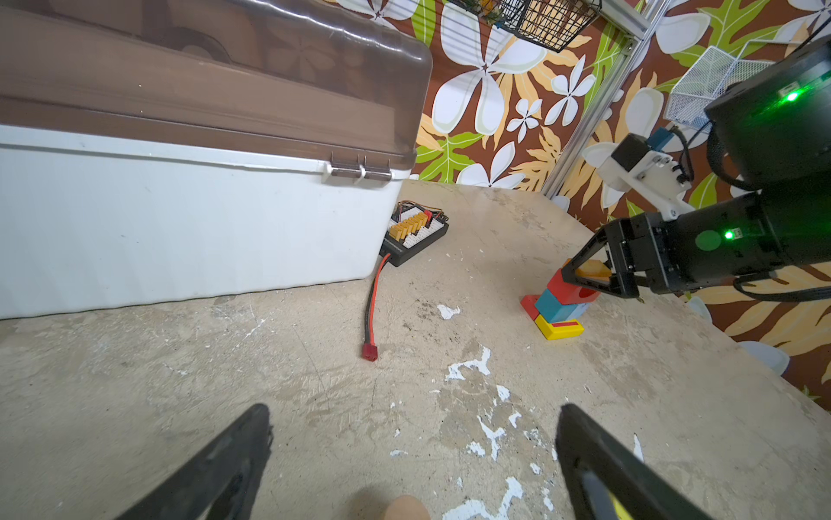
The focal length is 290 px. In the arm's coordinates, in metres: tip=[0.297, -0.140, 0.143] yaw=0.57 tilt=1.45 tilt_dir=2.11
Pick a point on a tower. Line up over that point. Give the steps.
Tower: at (559, 299)
Going straight down, the gripper lands: below the image
Offset right in the image ≈ 0.208 m
Offset up in the image ≈ 0.209 m
Image right, in the arm's axes = (cos(yaw), sin(yaw)) = (cos(0.57), sin(0.57)) = (0.842, 0.540)
Image up, in the arm's axes = (-sin(yaw), cos(yaw)) = (-0.540, 0.842)
Move = offset right · image right + offset up · image up = 0.208 · (0.842, 0.540) + 0.209 · (-0.540, 0.842) = (0.062, 0.288) m
New position = tip + move = (0.297, -0.140) + (0.062, 0.288) = (0.359, 0.148) m
Distance to move = √(0.062² + 0.288²) = 0.295 m
Already lined up (within 0.02 m)? 0.295 ≥ 0.02, so no
